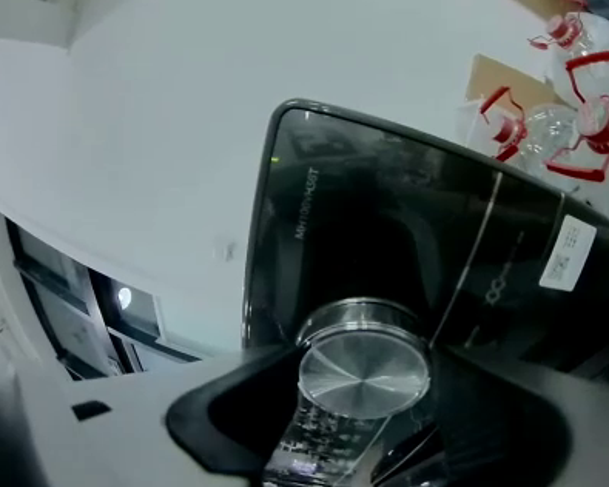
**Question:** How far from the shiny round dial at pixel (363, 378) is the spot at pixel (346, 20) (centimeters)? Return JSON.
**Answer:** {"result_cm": 94.1}

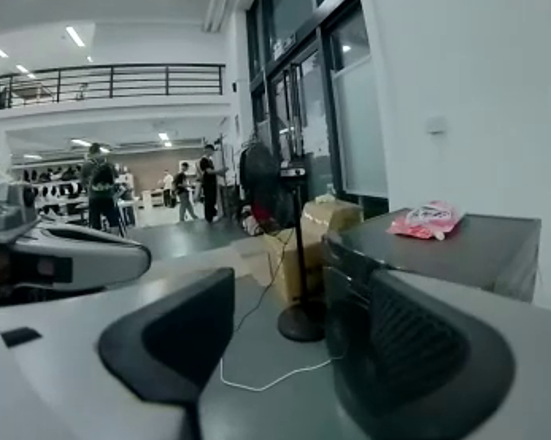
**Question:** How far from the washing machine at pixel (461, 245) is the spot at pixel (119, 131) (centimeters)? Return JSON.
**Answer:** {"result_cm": 607.4}

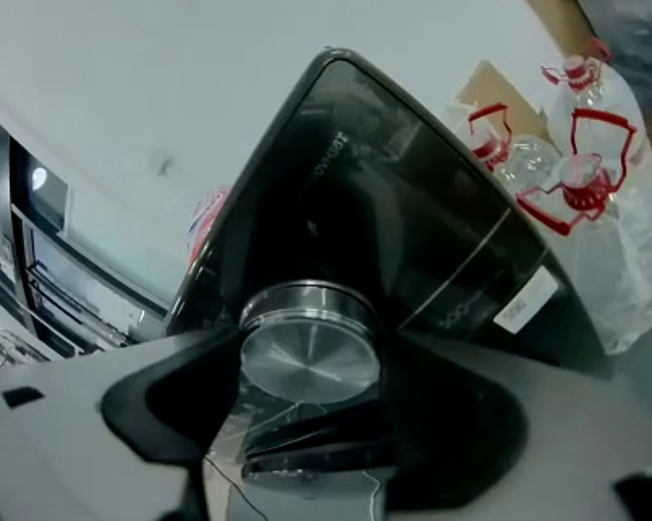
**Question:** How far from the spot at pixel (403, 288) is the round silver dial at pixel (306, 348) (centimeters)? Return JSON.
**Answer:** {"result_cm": 4.8}

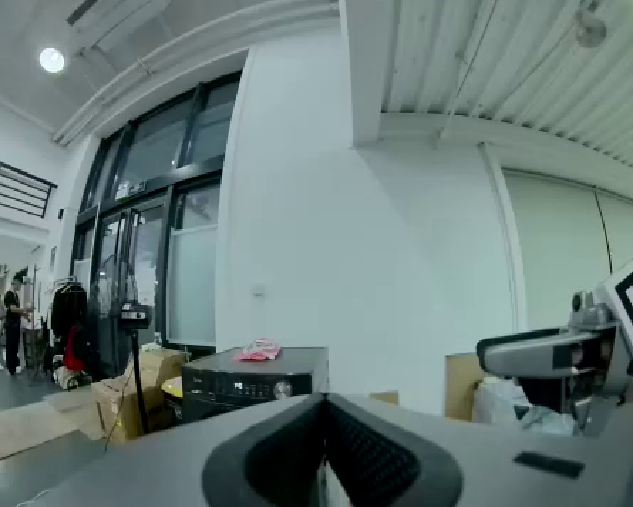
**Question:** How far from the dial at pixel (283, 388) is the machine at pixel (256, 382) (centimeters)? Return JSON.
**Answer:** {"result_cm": 10.7}

